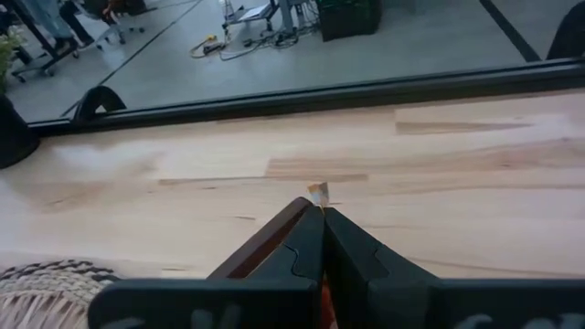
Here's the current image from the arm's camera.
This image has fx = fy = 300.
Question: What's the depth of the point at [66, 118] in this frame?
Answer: Approx. 42 centimetres.

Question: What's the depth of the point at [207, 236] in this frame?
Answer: Approx. 23 centimetres.

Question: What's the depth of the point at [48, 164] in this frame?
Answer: Approx. 38 centimetres.

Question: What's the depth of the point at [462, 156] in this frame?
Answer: Approx. 23 centimetres.

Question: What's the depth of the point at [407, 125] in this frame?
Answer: Approx. 27 centimetres.

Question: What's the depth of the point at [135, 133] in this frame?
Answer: Approx. 38 centimetres.

